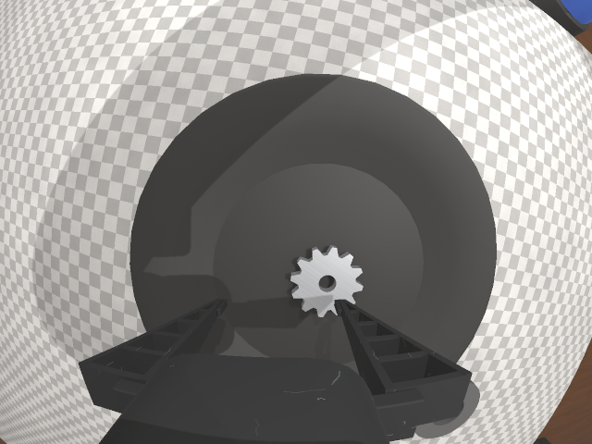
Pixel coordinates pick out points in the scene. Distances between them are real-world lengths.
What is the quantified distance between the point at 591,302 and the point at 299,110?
395mm

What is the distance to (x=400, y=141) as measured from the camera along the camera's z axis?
6.41 inches

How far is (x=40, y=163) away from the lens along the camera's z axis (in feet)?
0.561

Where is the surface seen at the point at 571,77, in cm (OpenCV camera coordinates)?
(30.3, -16.0, 17.2)

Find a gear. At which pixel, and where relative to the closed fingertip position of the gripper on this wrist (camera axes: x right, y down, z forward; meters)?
(321, 268), offset (0.025, -0.019, 0.011)

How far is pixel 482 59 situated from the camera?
6.73 inches

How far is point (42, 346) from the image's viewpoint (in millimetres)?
186

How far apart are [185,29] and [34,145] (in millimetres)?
171

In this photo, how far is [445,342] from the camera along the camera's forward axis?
0.172 meters

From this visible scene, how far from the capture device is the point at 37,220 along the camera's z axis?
0.575 feet

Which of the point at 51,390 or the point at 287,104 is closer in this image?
the point at 287,104

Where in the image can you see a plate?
[305, 195]

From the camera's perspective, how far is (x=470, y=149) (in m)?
0.177

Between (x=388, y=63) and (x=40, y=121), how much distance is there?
299 millimetres

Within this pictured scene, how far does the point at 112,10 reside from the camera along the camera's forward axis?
0.161 metres

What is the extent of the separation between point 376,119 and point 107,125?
0.193 m

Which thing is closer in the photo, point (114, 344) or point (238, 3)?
point (238, 3)

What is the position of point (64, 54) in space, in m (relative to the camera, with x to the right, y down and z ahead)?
(-0.213, -0.155, 0.162)
